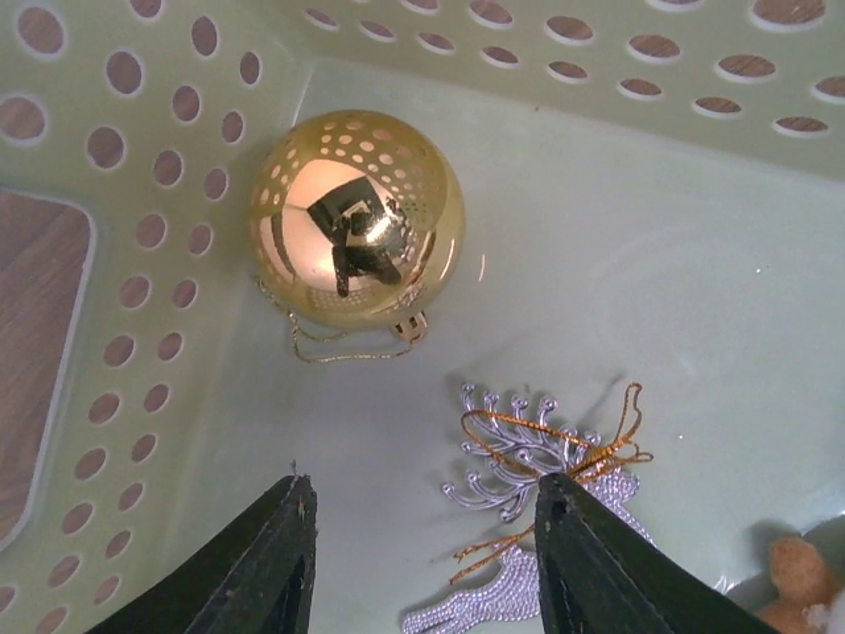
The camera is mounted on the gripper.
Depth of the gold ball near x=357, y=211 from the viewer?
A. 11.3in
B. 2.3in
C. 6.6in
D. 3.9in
D. 3.9in
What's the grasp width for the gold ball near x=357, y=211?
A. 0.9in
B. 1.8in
B. 1.8in
